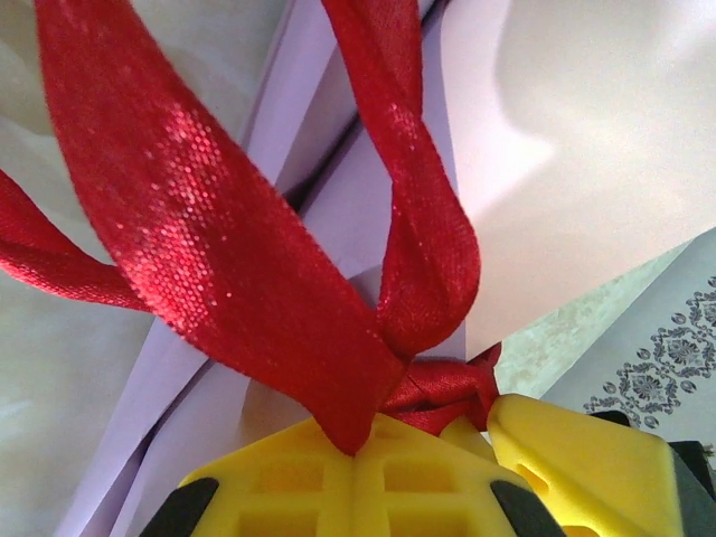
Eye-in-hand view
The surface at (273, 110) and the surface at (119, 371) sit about 90 millimeters from each other.
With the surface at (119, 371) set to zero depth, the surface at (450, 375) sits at -28 millimeters.
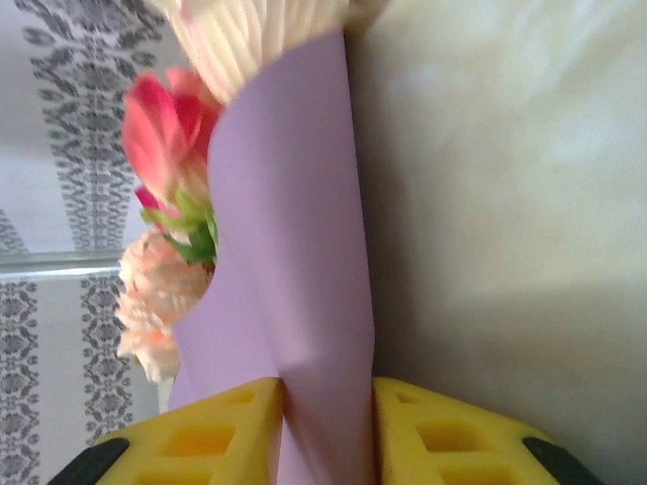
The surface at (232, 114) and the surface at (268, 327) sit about 51 millimeters from each other.
